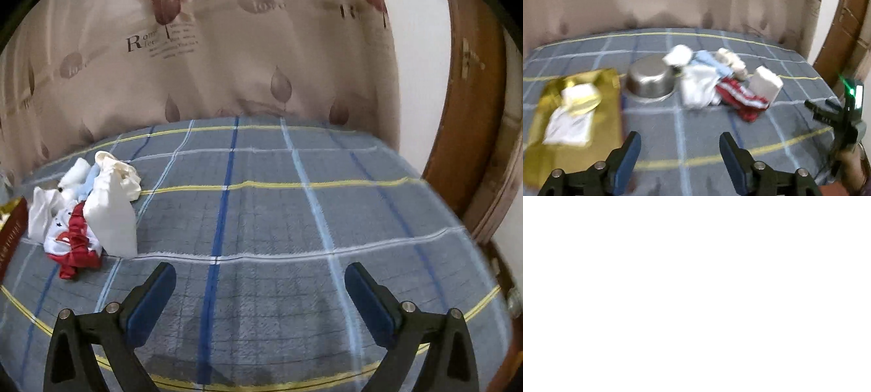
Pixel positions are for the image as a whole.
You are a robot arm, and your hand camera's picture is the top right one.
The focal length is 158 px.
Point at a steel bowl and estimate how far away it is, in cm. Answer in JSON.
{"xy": [652, 81], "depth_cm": 30.8}
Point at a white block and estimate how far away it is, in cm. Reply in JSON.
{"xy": [765, 81], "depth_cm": 30.4}
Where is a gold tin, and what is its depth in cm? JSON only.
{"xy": [574, 160], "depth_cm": 19.7}
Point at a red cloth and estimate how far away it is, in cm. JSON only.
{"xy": [743, 99], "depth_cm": 28.0}
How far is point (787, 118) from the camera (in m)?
0.303
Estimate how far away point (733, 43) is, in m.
0.539
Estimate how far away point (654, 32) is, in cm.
52.5
